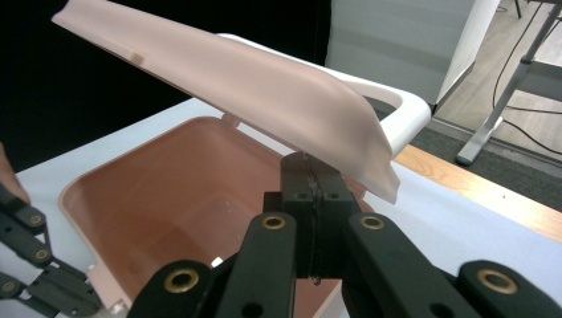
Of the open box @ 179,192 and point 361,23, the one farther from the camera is point 361,23.
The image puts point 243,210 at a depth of 36.8 cm.
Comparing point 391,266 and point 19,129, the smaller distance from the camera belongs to point 391,266.
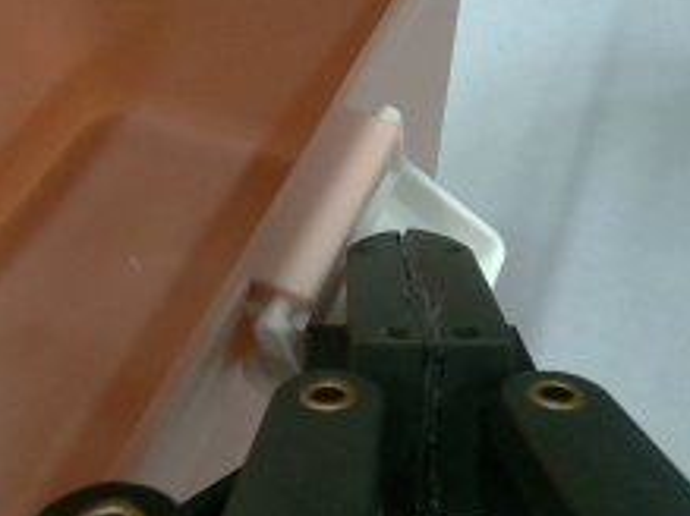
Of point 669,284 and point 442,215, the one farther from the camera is point 669,284.
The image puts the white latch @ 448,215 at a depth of 10.7 cm.
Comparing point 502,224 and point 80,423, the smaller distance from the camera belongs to point 80,423.
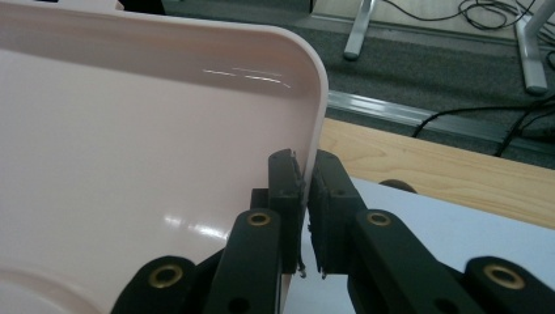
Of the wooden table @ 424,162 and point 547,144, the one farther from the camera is point 547,144.
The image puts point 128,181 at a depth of 15.0 cm.
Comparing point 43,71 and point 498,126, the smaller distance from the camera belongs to point 43,71.
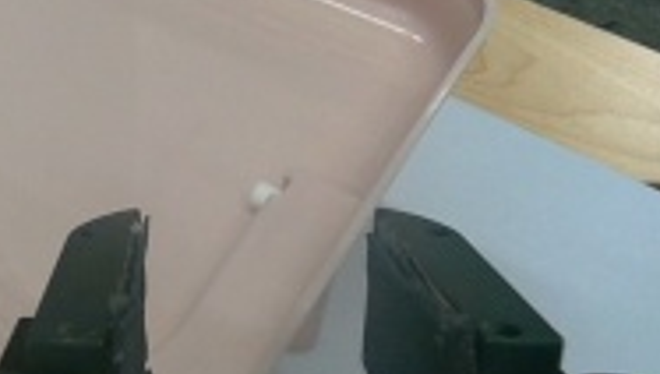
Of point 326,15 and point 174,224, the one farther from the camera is point 326,15.
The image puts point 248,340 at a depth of 13.8 cm.
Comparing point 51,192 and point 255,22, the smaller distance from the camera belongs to point 51,192.
